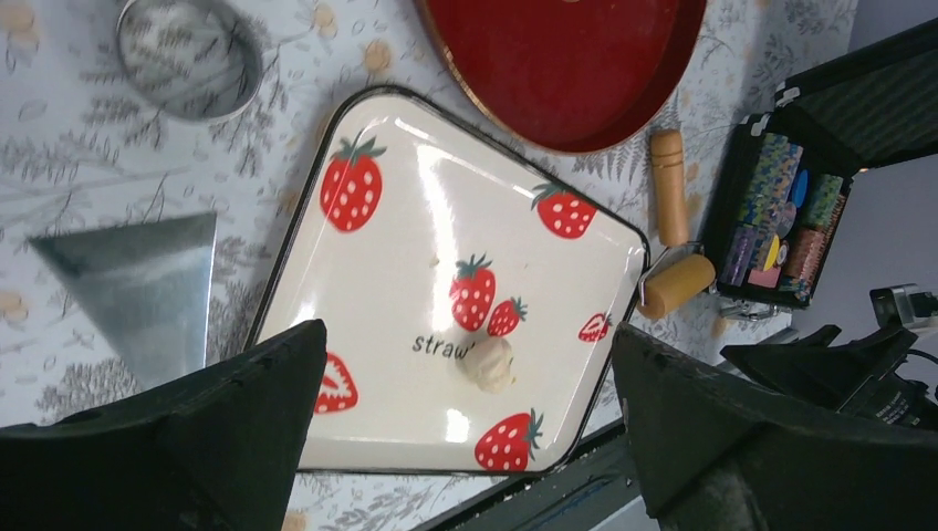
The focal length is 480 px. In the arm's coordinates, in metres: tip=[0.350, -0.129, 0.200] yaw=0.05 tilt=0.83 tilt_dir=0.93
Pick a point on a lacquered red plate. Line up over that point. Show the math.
Lacquered red plate: at (567, 66)
Spot straight below the gripper: (302, 237)
Error right in the image: about 0.220 m
Error up in the image: about 0.114 m
Image right, in the arm's axes = (cos(yaw), sin(yaw)) = (cos(0.05), sin(0.05)) = (0.999, 0.050)
Image up, in the arm's axes = (-sin(yaw), cos(yaw)) = (-0.050, 0.999)
Move = error right * image right + error up * image up = 0.220 * (0.999, 0.050) + 0.114 * (-0.050, 0.999) = (0.214, 0.125) m
New position = tip + move = (0.350, -0.129) + (0.214, 0.125) = (0.564, -0.004) m
Distance to move = sqrt(0.214^2 + 0.125^2) = 0.248 m
Lined up already (within 0.02 m)? 0.248 >= 0.02, so no
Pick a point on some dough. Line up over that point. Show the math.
Dough: at (487, 362)
Spot straight below the gripper: (302, 237)
Error right in the image: about 0.129 m
Error up in the image: about -0.113 m
Image right, in the arm's axes = (cos(yaw), sin(yaw)) = (cos(0.05), sin(0.05)) = (0.999, 0.050)
Image up, in the arm's axes = (-sin(yaw), cos(yaw)) = (-0.050, 0.999)
Move = error right * image right + error up * image up = 0.129 * (0.999, 0.050) + (-0.113) * (-0.050, 0.999) = (0.135, -0.106) m
New position = tip + move = (0.350, -0.129) + (0.135, -0.106) = (0.485, -0.235) m
Distance to move = sqrt(0.135^2 + (-0.106)^2) = 0.172 m
Lined up already (within 0.02 m)? 0.172 >= 0.02, so no
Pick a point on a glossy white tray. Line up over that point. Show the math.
Glossy white tray: at (428, 209)
Spot straight below the gripper: (302, 237)
Error right in the image: about 0.092 m
Error up in the image: about 0.008 m
Image right, in the arm's axes = (cos(yaw), sin(yaw)) = (cos(0.05), sin(0.05)) = (0.999, 0.050)
Image up, in the arm's axes = (-sin(yaw), cos(yaw)) = (-0.050, 0.999)
Move = error right * image right + error up * image up = 0.092 * (0.999, 0.050) + 0.008 * (-0.050, 0.999) = (0.092, 0.013) m
New position = tip + move = (0.350, -0.129) + (0.092, 0.013) = (0.442, -0.116) m
Distance to move = sqrt(0.092^2 + 0.013^2) = 0.093 m
Lined up already (within 0.02 m)? 0.093 >= 0.02, so no
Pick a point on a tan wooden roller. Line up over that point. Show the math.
Tan wooden roller: at (685, 279)
Spot straight below the gripper: (302, 237)
Error right in the image: about 0.383 m
Error up in the image: about -0.085 m
Image right, in the arm's axes = (cos(yaw), sin(yaw)) = (cos(0.05), sin(0.05)) = (0.999, 0.050)
Image up, in the arm's axes = (-sin(yaw), cos(yaw)) = (-0.050, 0.999)
Move = error right * image right + error up * image up = 0.383 * (0.999, 0.050) + (-0.085) * (-0.050, 0.999) = (0.387, -0.066) m
New position = tip + move = (0.350, -0.129) + (0.387, -0.066) = (0.737, -0.195) m
Distance to move = sqrt(0.387^2 + (-0.066)^2) = 0.393 m
Lined up already (within 0.02 m)? 0.393 >= 0.02, so no
